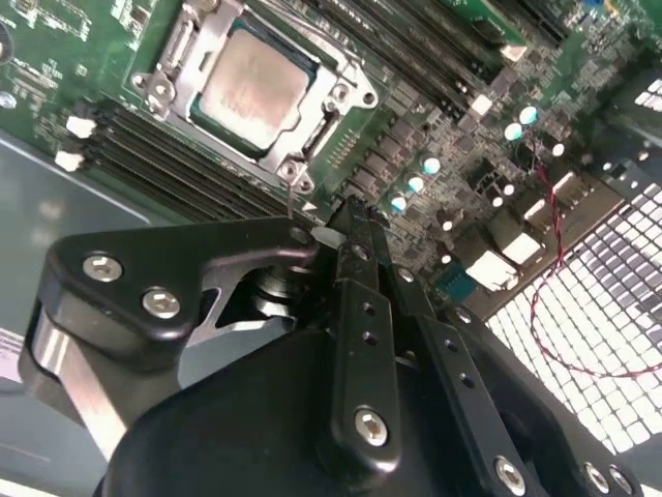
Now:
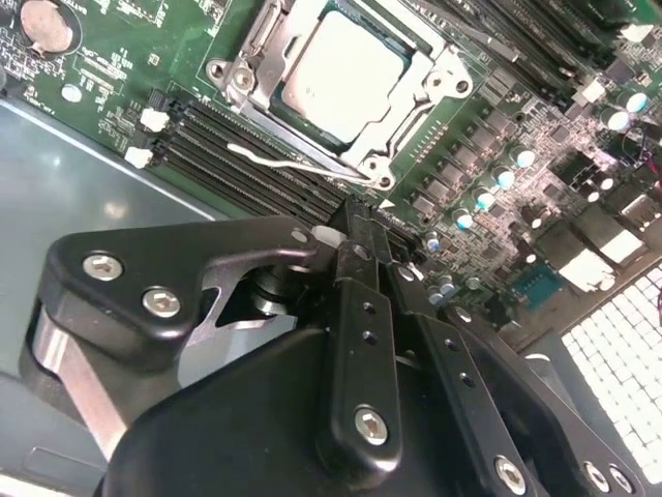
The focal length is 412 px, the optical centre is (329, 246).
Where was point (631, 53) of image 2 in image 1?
[521, 70]
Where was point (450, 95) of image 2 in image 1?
[358, 106]
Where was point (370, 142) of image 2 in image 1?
[286, 149]
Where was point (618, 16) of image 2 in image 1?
[495, 37]
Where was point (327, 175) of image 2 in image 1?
[250, 179]
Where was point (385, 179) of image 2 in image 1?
[306, 183]
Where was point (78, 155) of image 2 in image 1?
[15, 158]
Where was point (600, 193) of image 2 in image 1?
[505, 198]
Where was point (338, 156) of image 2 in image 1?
[257, 162]
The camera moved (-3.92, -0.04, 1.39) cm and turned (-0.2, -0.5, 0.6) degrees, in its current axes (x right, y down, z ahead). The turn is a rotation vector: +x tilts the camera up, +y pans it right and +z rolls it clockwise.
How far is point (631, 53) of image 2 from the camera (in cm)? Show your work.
In image 1: (521, 70)
Lens distortion: small
With the camera's turn undone = (521, 70) rotated by (0.2, 0.5, -0.6) degrees = (524, 66)
Disparity in x = 524 - 631 = -107 px
Pixels from centre = 524 - 329 = 195 px
Depth = (focal length * move right - pixels from centre * move ahead) / disparity = (412 * (-3.92) - 195 * 1.39) / (-107) = (-1615.04 - 271.05) / (-107) = -1886.09 / (-107) = 17.6 cm
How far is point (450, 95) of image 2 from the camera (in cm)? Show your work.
In image 1: (358, 106)
Lens distortion: small
With the camera's turn undone = (358, 106) rotated by (0.2, 0.5, -0.6) degrees = (360, 104)
Disparity in x = 360 - 450 = -90 px
Pixels from centre = 360 - 329 = 31 px
Depth = (focal length * move right - pixels from centre * move ahead) / disparity = (412 * (-3.92) - 31 * 1.39) / (-90) = (-1615.04 - 43.09) / (-90) = -1658.13 / (-90) = 18.4 cm
